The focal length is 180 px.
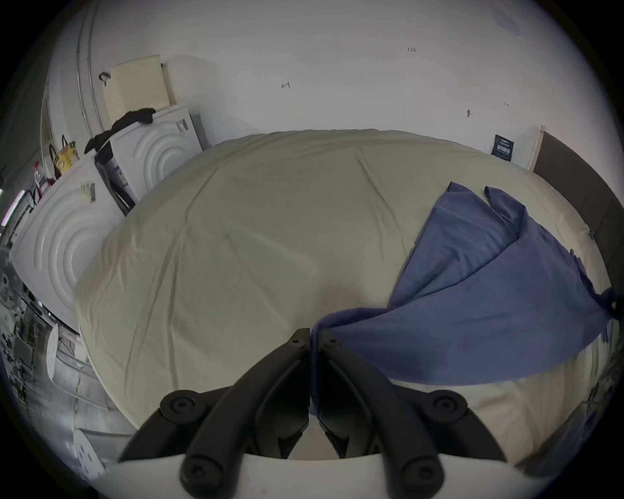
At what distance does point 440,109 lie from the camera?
61.4cm

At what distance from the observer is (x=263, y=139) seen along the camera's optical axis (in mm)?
727

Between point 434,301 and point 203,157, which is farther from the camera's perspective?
point 203,157

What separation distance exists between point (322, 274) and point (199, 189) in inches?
17.71

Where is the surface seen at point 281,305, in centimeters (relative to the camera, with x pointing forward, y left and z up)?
(20.3, 3.5, -6.4)

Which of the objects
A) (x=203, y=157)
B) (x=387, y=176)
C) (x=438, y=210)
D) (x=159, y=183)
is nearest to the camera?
(x=438, y=210)

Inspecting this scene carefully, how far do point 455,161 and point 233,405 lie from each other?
0.720 m

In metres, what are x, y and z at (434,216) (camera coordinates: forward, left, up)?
(0.260, -0.202, 0.057)

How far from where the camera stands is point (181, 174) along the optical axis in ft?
1.944

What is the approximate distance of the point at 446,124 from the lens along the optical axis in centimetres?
66.3

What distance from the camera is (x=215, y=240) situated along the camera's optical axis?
0.957ft

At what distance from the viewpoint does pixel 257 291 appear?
0.218m

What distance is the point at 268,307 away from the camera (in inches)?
8.00

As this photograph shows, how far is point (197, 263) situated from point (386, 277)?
0.280 metres

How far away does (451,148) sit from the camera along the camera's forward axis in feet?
1.781

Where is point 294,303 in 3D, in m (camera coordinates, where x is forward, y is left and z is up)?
(0.204, 0.020, -0.060)

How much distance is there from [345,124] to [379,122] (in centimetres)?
17.9

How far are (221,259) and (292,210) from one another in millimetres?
145

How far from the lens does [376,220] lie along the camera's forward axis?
0.278 m

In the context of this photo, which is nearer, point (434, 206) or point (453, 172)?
point (434, 206)

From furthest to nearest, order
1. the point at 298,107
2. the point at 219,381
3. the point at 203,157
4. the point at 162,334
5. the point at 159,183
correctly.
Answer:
the point at 298,107 → the point at 203,157 → the point at 159,183 → the point at 162,334 → the point at 219,381

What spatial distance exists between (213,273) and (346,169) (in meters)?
0.358
